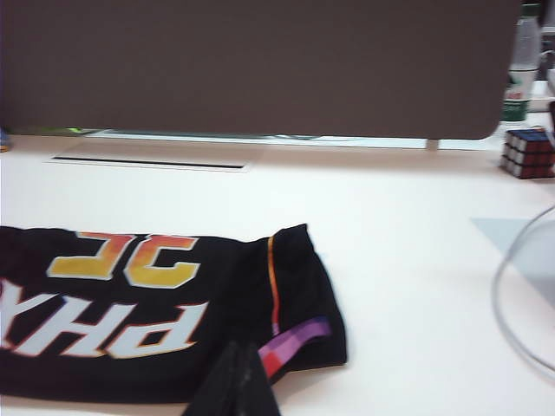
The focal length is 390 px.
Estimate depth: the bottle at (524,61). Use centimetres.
Depth: 67.8 centimetres.

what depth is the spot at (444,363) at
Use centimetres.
I'd estimate 29.2 centimetres.

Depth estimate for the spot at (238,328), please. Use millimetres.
Depth: 308 millimetres.

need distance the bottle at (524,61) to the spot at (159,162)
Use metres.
Around 0.657 metres.

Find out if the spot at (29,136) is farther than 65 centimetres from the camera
yes

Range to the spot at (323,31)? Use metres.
0.639 metres.

